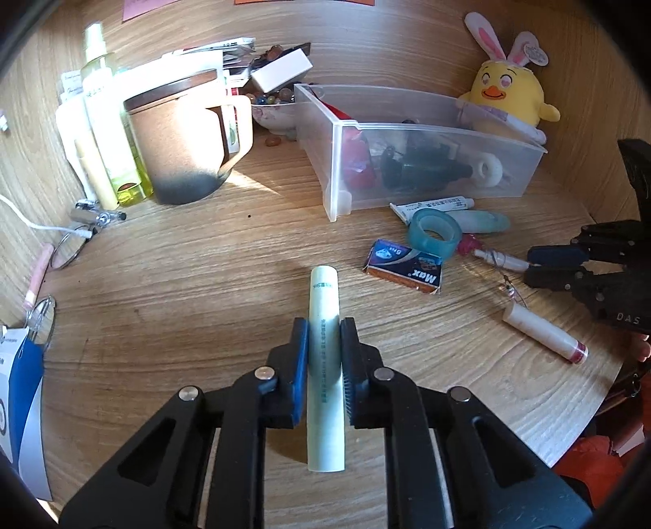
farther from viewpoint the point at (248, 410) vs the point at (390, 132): The point at (390, 132).
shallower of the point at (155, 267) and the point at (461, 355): The point at (461, 355).
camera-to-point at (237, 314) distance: 13.7 cm.
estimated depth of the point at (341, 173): 16.2 cm.
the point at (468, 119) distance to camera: 28.3 cm.
